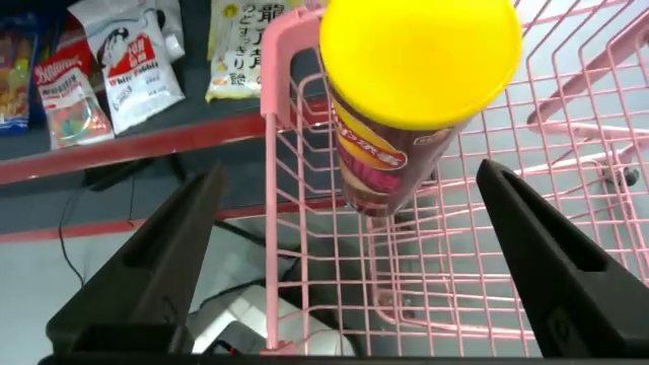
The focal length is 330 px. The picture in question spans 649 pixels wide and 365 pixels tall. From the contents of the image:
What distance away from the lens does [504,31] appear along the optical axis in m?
0.10

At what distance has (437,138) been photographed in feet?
0.40

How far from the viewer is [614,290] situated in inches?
2.73

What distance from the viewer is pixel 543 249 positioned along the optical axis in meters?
0.08

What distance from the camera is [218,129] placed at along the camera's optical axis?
503mm

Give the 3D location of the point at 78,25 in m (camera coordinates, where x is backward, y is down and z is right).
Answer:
(-0.593, -0.281, -0.437)

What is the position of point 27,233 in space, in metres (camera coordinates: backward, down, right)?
(-1.110, 0.166, -0.984)

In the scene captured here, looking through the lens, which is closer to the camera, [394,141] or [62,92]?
[394,141]

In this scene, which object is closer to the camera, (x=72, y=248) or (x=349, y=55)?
(x=349, y=55)

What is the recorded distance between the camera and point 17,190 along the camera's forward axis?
1139mm

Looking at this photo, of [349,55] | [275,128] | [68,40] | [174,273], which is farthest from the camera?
[68,40]

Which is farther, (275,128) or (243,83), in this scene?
(243,83)

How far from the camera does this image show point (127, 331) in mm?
63

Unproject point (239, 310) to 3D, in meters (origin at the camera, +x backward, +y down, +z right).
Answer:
(-0.718, 0.273, -0.181)

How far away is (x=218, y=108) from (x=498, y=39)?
17.73 inches

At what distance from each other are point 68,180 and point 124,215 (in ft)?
0.86

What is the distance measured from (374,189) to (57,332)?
0.16m

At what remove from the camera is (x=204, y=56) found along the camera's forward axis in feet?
1.71

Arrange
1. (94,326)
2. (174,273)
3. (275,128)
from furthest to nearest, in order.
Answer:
1. (275,128)
2. (174,273)
3. (94,326)

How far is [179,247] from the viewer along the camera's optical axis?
0.282 ft

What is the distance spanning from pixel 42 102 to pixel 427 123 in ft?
2.37

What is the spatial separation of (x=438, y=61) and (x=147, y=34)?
0.54 m

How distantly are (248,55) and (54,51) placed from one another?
0.41 meters
